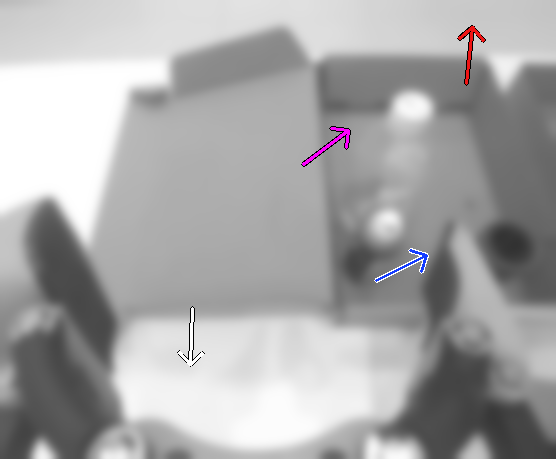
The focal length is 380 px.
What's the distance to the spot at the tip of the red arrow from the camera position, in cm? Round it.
185 cm
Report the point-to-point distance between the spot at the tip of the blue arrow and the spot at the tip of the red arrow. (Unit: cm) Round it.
195 cm
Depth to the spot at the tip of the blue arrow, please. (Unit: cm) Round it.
42 cm
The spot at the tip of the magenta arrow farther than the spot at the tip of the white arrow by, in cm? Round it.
12 cm
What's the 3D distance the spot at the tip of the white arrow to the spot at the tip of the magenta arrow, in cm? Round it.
34 cm
